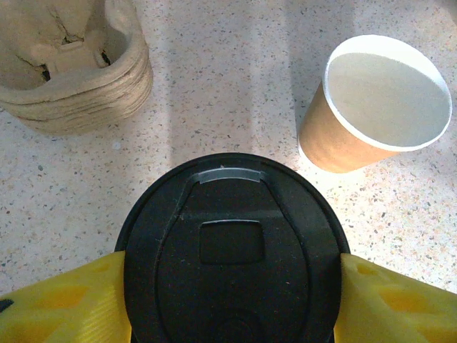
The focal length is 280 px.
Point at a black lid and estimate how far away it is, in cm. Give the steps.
Pixel: (232, 243)
Endpoints: (116, 248), (348, 248)
Size in pixels = 348 - 116 = 232 px
True size: about 7.8 cm
Distance from the camera = focal length * true size / size in pixels = 280 * 7.8 / 232 = 9.4 cm
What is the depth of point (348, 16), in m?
0.323
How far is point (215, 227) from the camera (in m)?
0.093
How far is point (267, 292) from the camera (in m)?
0.086
